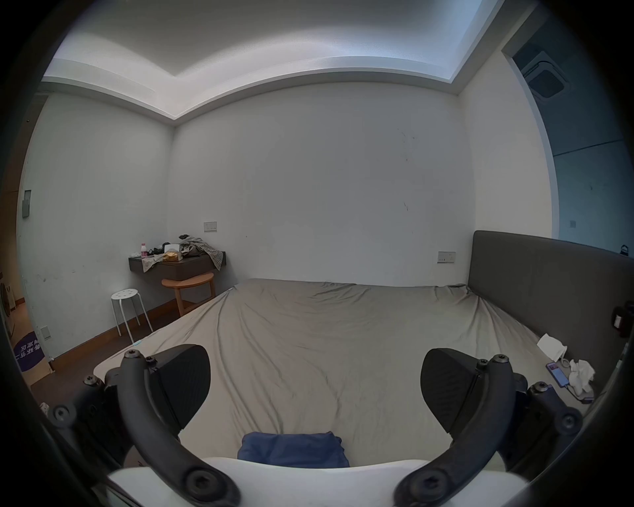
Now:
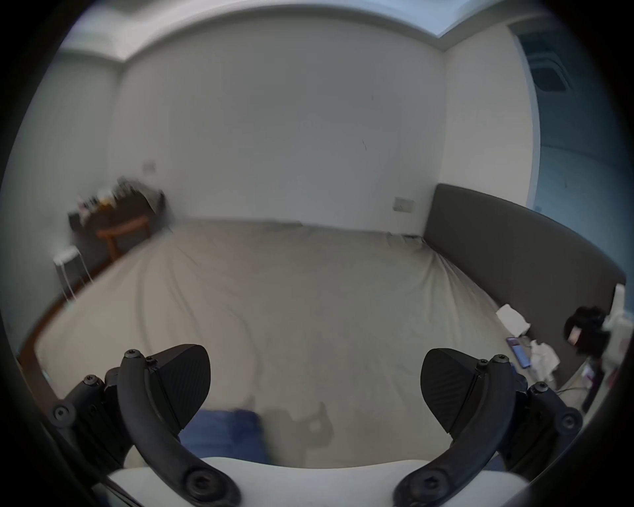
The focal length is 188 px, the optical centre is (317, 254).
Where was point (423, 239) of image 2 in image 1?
[468, 287]
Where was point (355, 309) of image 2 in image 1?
[411, 357]
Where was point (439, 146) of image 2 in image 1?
[470, 194]
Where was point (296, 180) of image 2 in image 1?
[349, 245]
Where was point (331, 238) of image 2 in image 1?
[384, 296]
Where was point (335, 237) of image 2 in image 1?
[388, 295]
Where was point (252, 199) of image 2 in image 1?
[310, 263]
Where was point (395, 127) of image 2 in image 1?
[430, 185]
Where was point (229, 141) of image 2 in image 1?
[287, 211]
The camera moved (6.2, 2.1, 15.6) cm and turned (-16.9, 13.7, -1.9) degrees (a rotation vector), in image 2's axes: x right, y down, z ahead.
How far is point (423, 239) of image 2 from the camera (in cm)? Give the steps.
Same point in image 1: (468, 287)
Lens distortion: too large to triangulate
Estimated depth ≈ 142.1 cm
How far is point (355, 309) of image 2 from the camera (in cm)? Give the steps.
Same point in image 1: (411, 357)
Lens distortion: too large to triangulate
Estimated depth ≈ 60.4 cm
